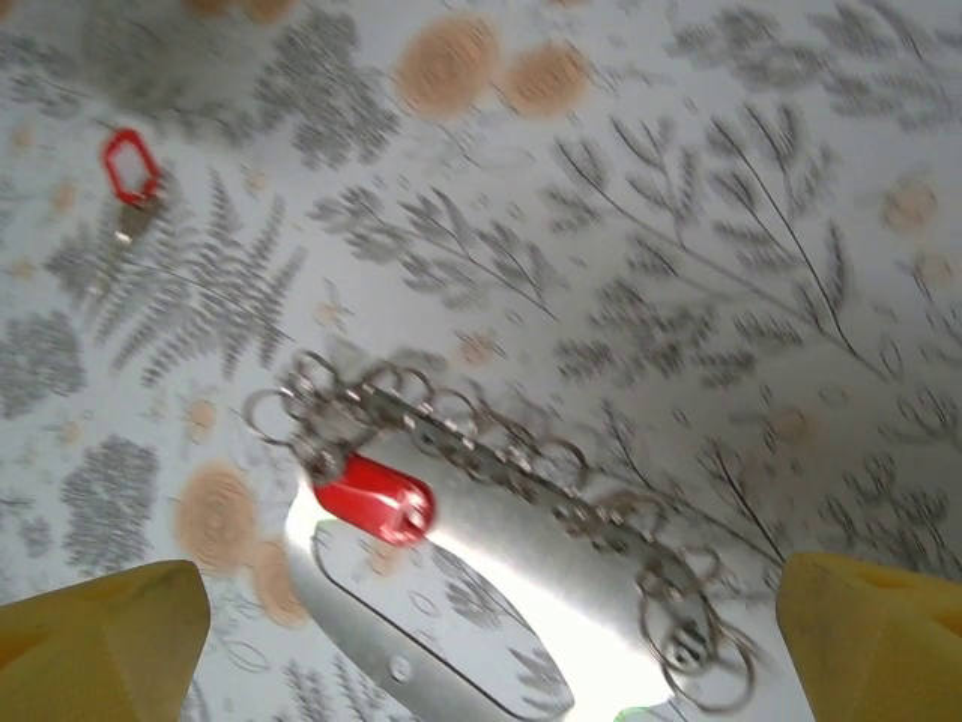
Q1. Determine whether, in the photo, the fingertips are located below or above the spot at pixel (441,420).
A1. below

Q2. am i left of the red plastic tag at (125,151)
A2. no

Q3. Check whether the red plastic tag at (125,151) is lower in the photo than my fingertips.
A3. no

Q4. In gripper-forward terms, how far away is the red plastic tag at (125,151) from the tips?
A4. 231 millimeters

